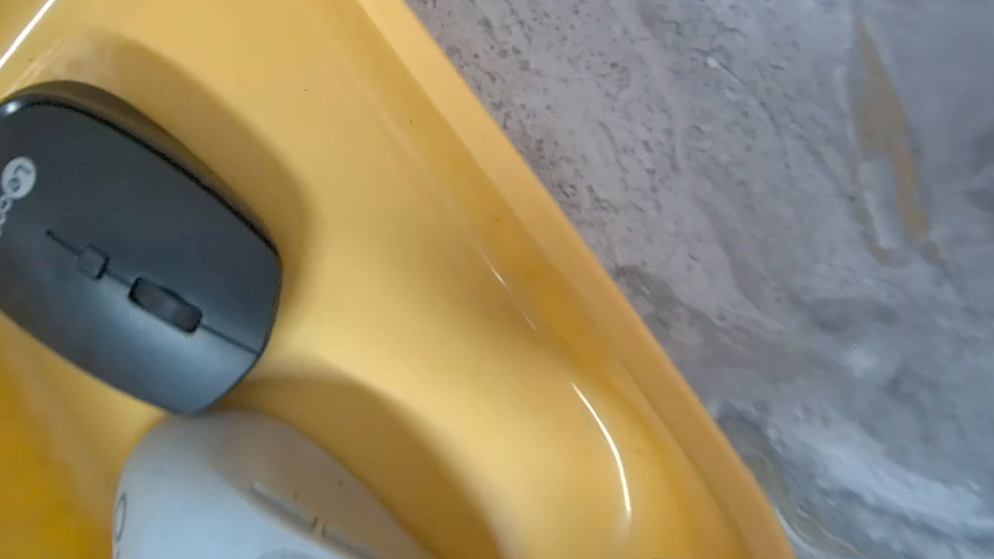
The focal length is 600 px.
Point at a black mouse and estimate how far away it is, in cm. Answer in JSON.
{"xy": [103, 241], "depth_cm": 14.4}
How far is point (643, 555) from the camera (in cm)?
14.9
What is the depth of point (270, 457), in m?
0.147
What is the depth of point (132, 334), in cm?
14.5
